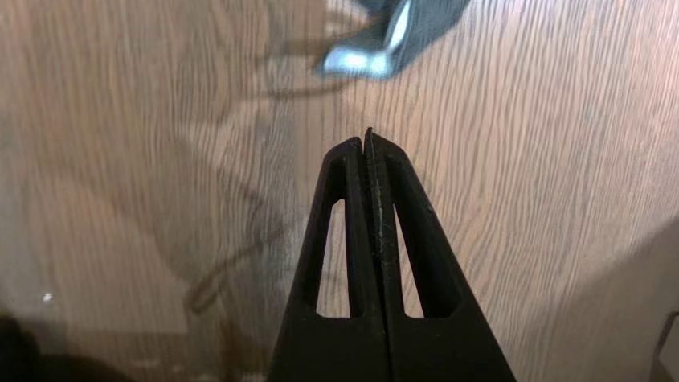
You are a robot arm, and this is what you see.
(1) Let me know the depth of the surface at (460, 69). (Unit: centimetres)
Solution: About 39.6 cm from the camera.
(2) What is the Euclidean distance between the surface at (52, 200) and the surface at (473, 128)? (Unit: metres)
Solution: I'd say 0.363 m.
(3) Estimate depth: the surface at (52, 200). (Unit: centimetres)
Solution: Looks like 44.5 cm.
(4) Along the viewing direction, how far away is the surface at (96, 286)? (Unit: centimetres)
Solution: That's 48.8 cm.
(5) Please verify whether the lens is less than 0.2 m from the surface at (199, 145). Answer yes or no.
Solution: No.
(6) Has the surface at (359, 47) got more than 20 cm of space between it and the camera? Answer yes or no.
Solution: Yes.
